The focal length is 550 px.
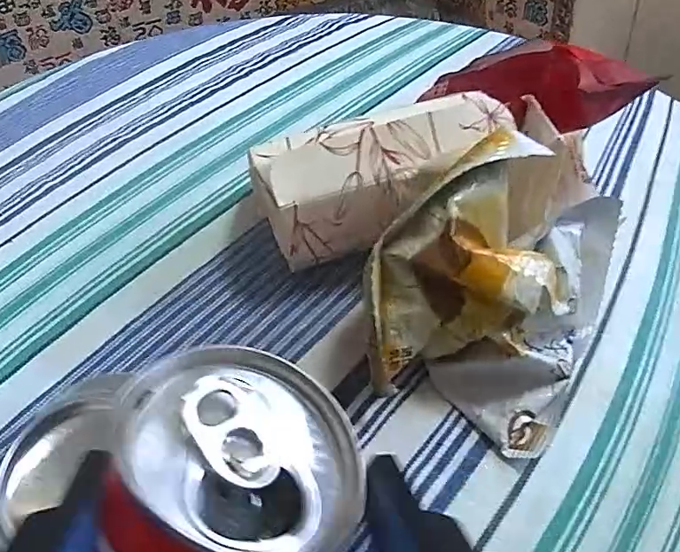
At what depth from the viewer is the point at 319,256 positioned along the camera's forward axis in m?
0.163

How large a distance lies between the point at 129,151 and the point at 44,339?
108 mm

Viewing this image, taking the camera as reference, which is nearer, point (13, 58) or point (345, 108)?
point (345, 108)

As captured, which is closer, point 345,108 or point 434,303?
point 434,303

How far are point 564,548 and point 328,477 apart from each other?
72 millimetres

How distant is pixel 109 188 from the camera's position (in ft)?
0.692

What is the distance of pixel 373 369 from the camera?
146mm

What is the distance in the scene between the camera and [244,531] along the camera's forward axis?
3.56 inches

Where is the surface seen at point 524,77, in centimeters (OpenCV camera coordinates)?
(6.8, -7.1, 17.7)

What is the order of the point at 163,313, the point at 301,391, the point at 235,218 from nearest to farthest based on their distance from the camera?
the point at 301,391
the point at 163,313
the point at 235,218

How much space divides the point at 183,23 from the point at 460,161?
0.757m

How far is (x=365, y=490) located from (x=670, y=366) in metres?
0.126

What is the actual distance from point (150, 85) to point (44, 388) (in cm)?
19.7

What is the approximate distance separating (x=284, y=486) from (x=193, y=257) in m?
0.107

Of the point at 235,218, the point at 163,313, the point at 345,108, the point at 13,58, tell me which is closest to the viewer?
the point at 163,313

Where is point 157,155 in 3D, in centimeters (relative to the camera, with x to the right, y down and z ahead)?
(-8.0, -5.5, 22.8)

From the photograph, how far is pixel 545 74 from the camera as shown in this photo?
6.65 inches

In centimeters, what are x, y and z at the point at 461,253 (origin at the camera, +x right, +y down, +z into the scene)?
(2.8, -0.5, 12.4)

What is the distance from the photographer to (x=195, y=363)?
107mm

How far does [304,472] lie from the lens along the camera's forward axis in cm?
10.1

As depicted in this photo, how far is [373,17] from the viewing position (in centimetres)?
35.6

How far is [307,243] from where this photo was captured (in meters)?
0.156
